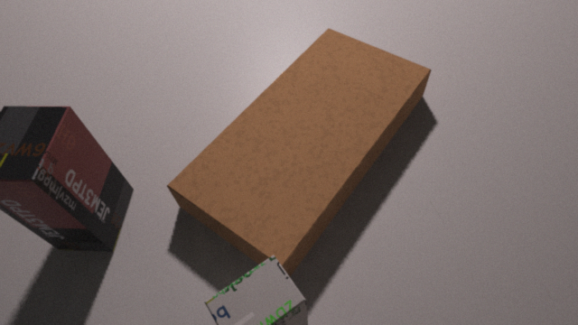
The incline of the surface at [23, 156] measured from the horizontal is 0°.
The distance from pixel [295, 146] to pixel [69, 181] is 16 cm.
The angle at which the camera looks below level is 56°.
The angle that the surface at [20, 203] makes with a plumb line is 0°.
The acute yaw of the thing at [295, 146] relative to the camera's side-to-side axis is 53°.
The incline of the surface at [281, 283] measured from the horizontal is 0°.
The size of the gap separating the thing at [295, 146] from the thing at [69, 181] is 4 cm.
